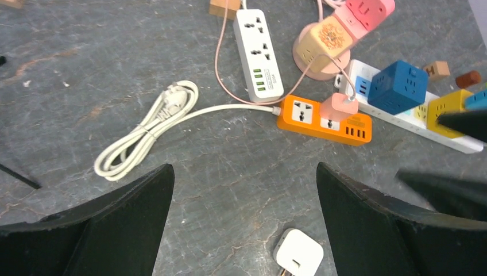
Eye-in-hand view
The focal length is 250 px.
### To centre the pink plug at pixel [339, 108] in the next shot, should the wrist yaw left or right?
right

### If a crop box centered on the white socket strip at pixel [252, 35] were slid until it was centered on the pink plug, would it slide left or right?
right

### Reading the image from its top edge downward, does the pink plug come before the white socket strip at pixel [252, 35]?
no

